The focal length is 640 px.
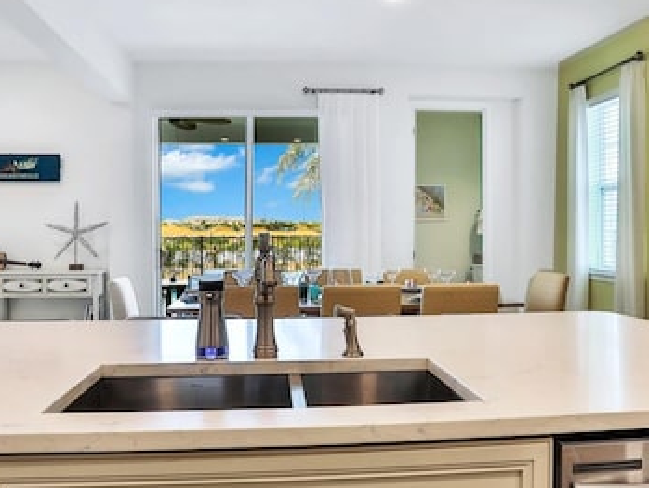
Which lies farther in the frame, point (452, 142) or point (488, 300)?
point (452, 142)

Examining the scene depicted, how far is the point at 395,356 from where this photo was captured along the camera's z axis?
1.44 m

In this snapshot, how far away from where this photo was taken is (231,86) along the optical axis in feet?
18.8

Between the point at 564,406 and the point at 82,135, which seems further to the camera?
the point at 82,135

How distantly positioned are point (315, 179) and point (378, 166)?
608 millimetres

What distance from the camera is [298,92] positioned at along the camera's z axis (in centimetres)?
580

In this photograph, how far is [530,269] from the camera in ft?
19.5

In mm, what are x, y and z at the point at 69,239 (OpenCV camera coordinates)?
(-2291, -44, 5720)

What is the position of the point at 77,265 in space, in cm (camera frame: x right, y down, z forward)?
(-216, 18, 555)

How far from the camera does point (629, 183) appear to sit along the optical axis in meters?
4.63

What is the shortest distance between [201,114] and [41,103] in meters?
1.42

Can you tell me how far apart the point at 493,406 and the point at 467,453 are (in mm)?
94

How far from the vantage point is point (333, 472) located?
97 centimetres

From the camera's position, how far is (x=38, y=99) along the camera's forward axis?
5.67 m

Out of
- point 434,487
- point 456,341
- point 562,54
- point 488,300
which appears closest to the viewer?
point 434,487

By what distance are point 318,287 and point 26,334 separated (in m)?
2.42

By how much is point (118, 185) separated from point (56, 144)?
0.65m

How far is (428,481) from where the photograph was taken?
99cm

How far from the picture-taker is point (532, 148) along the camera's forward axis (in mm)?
5937

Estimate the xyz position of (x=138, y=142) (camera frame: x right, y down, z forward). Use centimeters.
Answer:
(-167, -91, 571)

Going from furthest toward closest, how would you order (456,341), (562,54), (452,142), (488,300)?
(452,142)
(562,54)
(488,300)
(456,341)

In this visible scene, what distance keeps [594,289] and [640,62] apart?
6.10 feet

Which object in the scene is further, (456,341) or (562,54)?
(562,54)
